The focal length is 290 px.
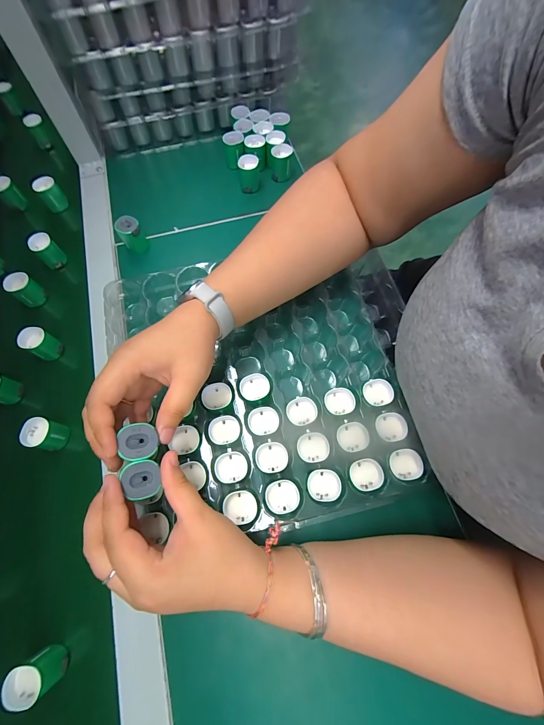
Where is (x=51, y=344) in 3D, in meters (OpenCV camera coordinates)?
(-0.270, -0.019, 0.344)

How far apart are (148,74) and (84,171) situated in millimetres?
162

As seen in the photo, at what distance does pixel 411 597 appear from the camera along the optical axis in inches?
8.26

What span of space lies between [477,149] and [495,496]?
0.734ft

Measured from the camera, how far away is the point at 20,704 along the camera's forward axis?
0.652ft

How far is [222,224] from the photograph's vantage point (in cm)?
43.6

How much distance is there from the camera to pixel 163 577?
0.167m

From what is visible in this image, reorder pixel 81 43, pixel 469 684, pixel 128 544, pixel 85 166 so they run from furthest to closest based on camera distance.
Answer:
1. pixel 85 166
2. pixel 81 43
3. pixel 469 684
4. pixel 128 544

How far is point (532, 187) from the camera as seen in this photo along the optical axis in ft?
0.584

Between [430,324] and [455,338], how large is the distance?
0.91 inches

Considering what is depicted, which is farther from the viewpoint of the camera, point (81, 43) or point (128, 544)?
point (81, 43)

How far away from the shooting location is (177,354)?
0.226 m

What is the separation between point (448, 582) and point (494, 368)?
0.532 ft

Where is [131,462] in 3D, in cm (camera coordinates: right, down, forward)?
(-10.4, 7.5, 20.4)

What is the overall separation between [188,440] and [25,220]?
0.475 m

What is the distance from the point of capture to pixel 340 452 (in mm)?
276

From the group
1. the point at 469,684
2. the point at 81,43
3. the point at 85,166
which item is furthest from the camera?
the point at 85,166

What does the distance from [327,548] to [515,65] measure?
0.329m

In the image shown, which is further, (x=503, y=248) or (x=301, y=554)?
(x=301, y=554)

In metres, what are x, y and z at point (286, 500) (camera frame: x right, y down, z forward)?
(0.013, 0.132, 0.268)

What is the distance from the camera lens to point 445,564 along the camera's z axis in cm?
22.7

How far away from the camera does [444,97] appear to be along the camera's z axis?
7.94 inches

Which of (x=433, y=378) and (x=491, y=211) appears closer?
(x=491, y=211)
